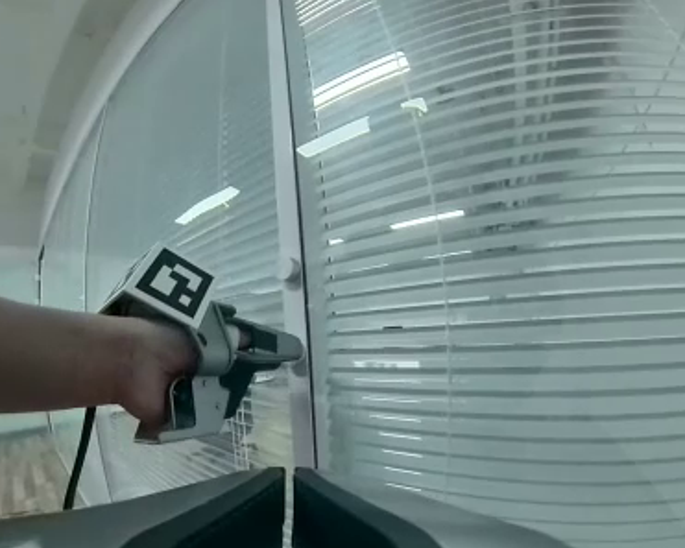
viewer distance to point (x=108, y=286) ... 570 millimeters
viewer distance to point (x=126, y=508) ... 43 millimeters
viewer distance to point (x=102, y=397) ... 137 millimeters
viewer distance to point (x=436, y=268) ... 254 millimeters
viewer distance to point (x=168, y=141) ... 521 millimeters
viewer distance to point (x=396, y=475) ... 228 millimeters
